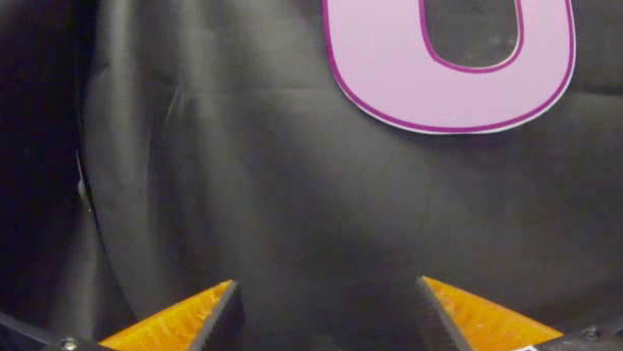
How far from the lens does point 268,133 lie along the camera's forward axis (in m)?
0.343

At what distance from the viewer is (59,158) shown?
0.266 meters

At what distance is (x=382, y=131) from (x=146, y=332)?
0.287 m

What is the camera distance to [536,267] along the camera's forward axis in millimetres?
325

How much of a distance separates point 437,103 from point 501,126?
74mm

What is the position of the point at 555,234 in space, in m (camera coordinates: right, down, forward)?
(0.284, 0.087, 0.312)

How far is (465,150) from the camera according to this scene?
31.3 cm

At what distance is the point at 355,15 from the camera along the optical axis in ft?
0.989

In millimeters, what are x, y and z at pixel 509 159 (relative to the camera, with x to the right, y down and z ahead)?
(205, -17, 304)

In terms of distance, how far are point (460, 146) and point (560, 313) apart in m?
0.327

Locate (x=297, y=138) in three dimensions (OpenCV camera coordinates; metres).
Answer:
(-0.015, -0.043, 0.341)

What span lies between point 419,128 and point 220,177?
21.6 cm

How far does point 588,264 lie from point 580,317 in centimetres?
12.1

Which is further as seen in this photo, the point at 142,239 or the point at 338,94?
the point at 338,94

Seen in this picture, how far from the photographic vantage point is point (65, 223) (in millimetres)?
272

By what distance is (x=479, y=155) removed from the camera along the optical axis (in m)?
0.311

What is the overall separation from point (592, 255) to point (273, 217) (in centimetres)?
40.8

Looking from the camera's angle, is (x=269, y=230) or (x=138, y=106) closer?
(x=138, y=106)

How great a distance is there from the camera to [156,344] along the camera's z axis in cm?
9.0

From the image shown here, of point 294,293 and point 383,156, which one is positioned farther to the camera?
point 294,293

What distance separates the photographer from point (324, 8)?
30.7 cm
